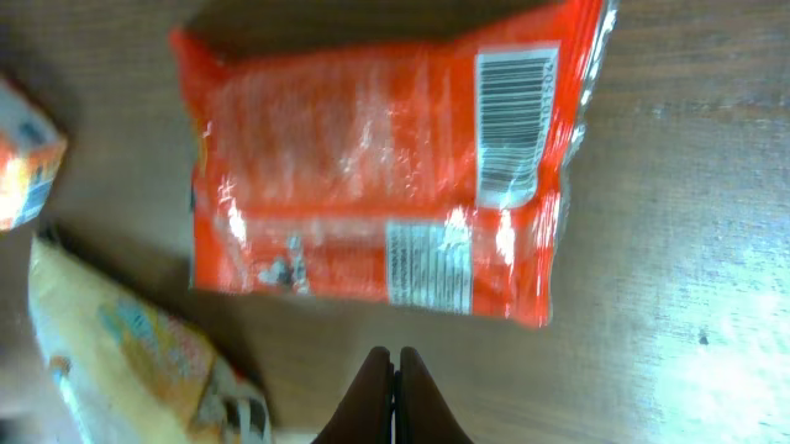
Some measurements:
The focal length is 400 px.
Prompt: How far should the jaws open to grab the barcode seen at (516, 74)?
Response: 2.0 cm.

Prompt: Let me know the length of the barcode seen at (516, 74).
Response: 4.4 cm.

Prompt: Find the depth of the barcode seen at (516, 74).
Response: 10.8 cm.

